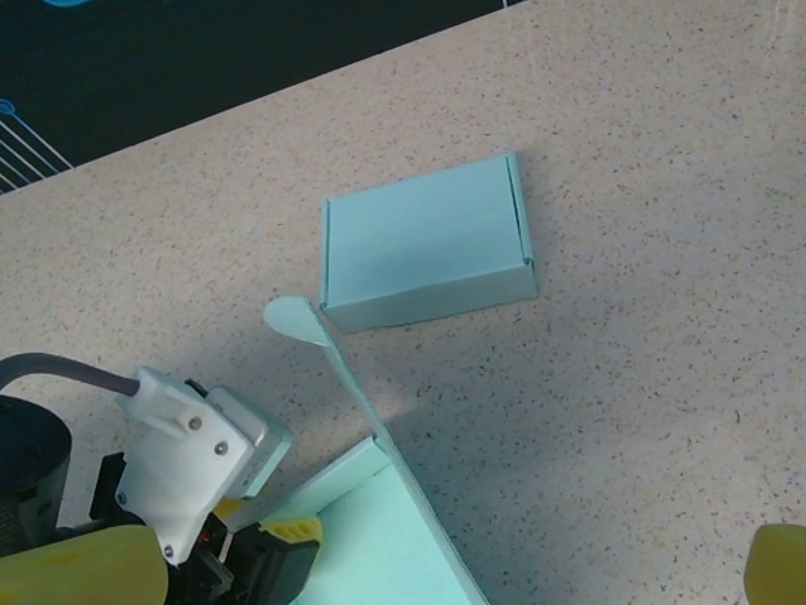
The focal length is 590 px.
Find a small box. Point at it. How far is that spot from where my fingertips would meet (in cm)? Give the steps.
Where the fingertips would meet: at (453, 556), depth ≈ 9.3 cm
Small box: at (434, 245), depth ≈ 41.2 cm
Ahead = object depth − fingertip depth = 41.2 − 9.3 = 31.9 cm
Right of the fingertips ≈ -0.9 cm
Down from the fingertips ≈ -9.9 cm
Straight-line distance = √(ahead² + right² + down²) = √(31.9² + (-0.9)² + (-9.9)²) = 33.4 cm
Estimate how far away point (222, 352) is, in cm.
47.4
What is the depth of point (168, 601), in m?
0.273
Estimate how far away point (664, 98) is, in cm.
47.2
